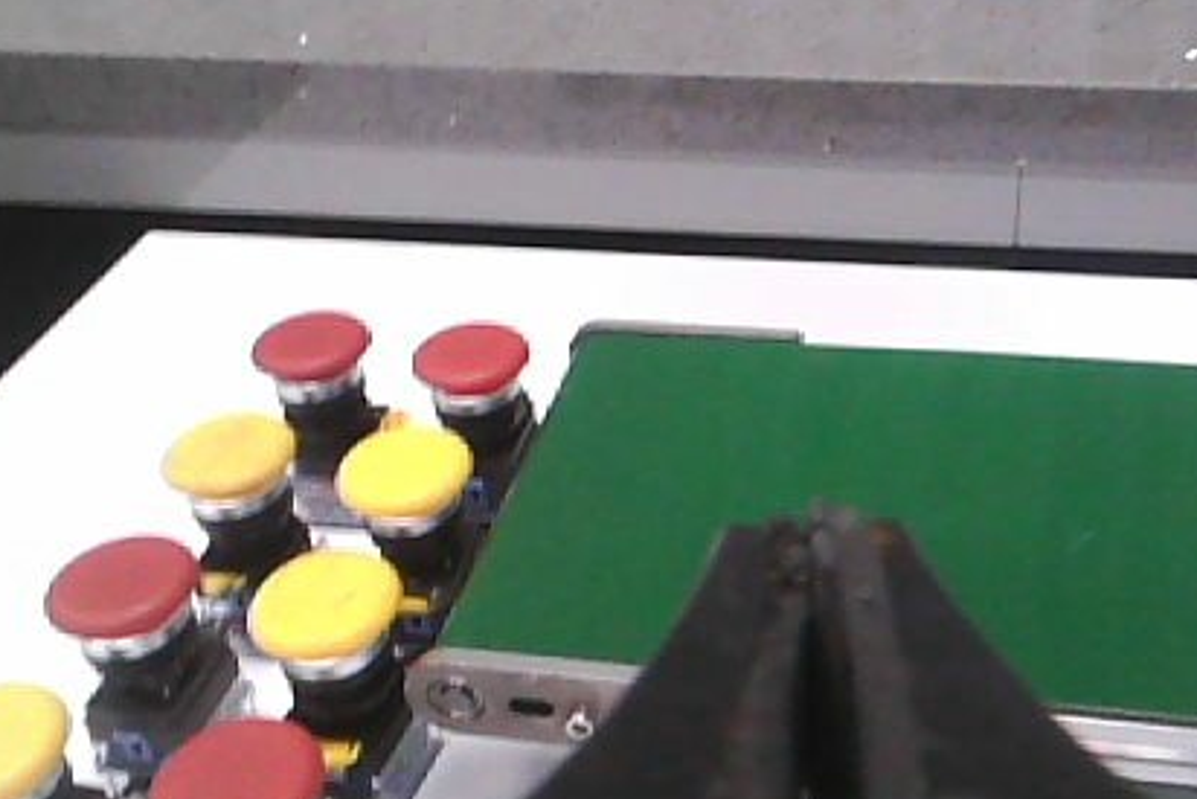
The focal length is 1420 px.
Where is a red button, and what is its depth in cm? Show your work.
Location: (117, 588)
Edges: (50, 588), (196, 588)
Span in the image = 196 - 50 = 146 px
Actual span ~ 3.8 cm
Depth = focal length * actual span / span in the image = 1420 * 3.8 / 146 = 37.0 cm
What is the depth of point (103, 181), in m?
0.681
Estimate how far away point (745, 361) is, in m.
0.471
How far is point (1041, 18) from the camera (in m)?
0.643
